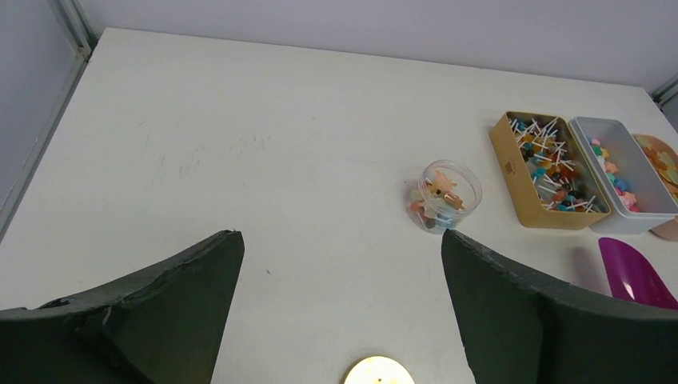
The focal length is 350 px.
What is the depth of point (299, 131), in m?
0.536
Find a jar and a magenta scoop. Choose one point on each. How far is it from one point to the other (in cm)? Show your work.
Jar: at (445, 194), depth ≈ 46.0 cm
Magenta scoop: at (636, 284), depth ≈ 41.2 cm
Difference in the image plane ≈ 24.4 cm
Depth difference = 46.0 - 41.2 = 4.8 cm
Total distance = √(difference in the image plane² + depth difference²) = √(24.4² + 4.8²) = 24.9 cm
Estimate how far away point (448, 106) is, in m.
0.628
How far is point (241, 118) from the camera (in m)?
0.531
